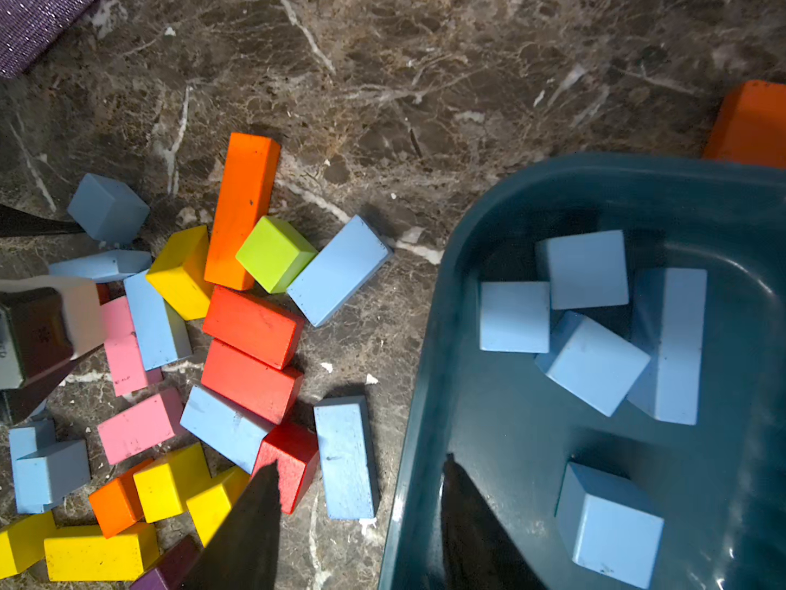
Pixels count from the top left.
**Suppose a half-photo thumbnail must exclude the part of the dark teal tray located at (x=683, y=173). Which half, left or right, should it show?**
left

**Gust hitting the blue building blocks on its centre-facing side: would it move left or right in the photo?**
right

